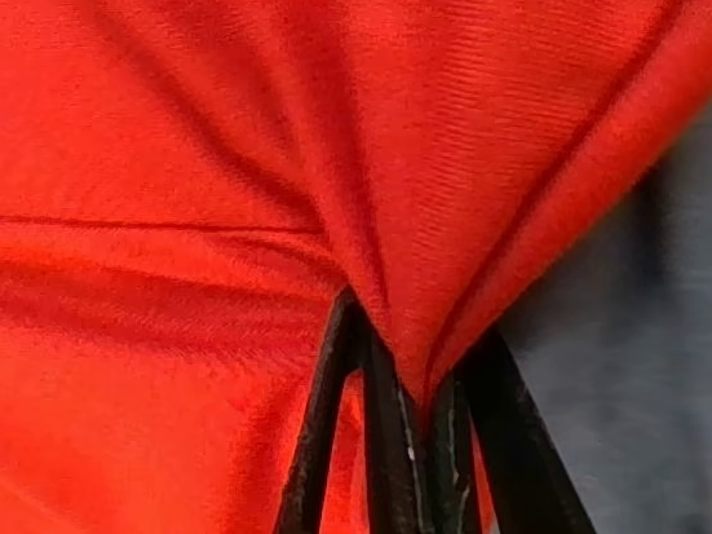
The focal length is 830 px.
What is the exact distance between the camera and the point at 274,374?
13.5 centimetres

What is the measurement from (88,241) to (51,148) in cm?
1.6

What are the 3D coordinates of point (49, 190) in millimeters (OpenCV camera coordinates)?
(-51, -13, 139)

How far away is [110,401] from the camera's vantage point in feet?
0.48

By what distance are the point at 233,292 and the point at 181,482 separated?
0.120 feet

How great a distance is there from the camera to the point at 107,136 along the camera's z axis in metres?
0.13

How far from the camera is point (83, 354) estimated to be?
0.474 feet

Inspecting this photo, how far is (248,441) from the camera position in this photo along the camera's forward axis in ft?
0.45

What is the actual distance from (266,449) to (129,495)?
1.36 inches

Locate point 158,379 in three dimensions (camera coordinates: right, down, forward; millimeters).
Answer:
(-34, 19, 141)

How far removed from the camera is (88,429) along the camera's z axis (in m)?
0.15

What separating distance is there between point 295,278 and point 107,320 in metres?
0.04

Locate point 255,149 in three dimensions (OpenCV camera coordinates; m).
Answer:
(-0.015, -0.017, 0.125)

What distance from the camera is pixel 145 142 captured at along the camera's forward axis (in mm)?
130

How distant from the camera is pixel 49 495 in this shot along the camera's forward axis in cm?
16.1

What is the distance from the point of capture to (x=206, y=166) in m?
0.13
